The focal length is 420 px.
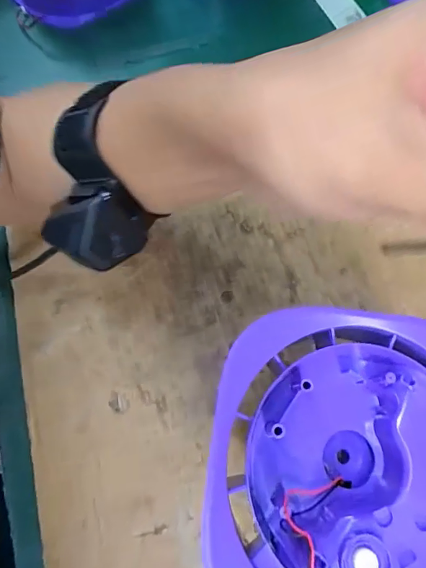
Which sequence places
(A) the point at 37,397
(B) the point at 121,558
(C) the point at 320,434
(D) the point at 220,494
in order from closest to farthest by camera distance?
1. (D) the point at 220,494
2. (C) the point at 320,434
3. (B) the point at 121,558
4. (A) the point at 37,397

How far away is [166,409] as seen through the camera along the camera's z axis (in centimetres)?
29.4

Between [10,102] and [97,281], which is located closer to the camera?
[10,102]

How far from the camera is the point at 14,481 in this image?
11.51 inches

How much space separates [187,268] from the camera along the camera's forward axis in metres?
0.332

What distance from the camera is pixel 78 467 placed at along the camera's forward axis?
0.937ft

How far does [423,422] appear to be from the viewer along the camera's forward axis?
0.198 m

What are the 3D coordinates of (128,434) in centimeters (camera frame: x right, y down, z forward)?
(-5.4, 9.7, 29.1)

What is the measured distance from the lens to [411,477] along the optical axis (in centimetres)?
19.3

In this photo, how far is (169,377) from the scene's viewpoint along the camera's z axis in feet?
0.986

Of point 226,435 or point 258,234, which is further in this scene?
point 258,234

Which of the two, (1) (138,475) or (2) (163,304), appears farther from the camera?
(2) (163,304)

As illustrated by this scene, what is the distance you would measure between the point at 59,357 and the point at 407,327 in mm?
234

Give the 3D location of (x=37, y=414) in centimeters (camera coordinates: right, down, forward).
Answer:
(-11.6, 8.5, 30.2)

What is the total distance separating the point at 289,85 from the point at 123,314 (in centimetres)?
23.9

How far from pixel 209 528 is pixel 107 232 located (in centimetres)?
13.8

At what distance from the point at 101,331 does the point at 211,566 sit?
0.578ft

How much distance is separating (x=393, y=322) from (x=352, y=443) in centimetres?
7.0

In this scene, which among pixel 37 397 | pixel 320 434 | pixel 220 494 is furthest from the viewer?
pixel 37 397

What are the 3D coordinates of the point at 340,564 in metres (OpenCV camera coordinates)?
(0.054, 0.117, 0.183)

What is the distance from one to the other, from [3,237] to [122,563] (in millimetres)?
251

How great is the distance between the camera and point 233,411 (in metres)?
0.200

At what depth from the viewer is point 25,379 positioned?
31.2cm
